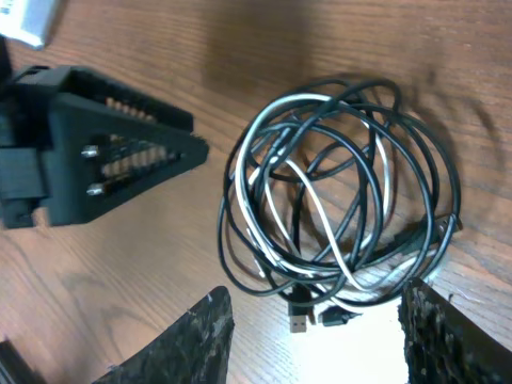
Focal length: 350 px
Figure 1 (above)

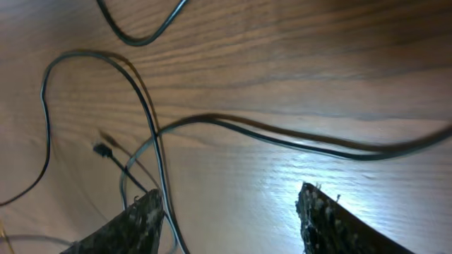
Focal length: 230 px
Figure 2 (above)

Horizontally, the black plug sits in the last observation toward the left.
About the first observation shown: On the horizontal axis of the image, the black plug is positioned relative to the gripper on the right.
